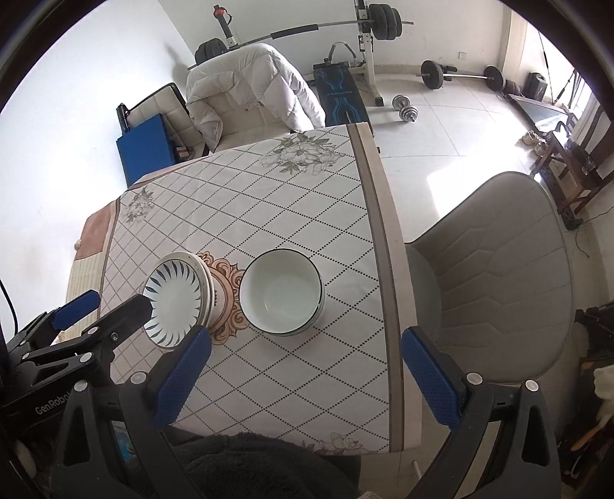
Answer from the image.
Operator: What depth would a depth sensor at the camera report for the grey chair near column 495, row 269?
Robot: approx. 32.4 cm
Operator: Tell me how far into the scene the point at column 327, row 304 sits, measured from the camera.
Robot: approx. 36.1 cm
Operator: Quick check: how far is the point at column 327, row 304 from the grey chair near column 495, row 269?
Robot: approx. 31.5 cm
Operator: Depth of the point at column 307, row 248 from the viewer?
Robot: approx. 39.8 cm
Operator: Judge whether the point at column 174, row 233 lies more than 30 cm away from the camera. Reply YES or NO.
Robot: YES
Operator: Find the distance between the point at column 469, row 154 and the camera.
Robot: approx. 111.8 cm
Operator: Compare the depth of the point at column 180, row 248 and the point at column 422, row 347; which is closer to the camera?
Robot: the point at column 422, row 347
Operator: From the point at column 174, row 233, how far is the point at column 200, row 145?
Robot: approx. 82.9 cm
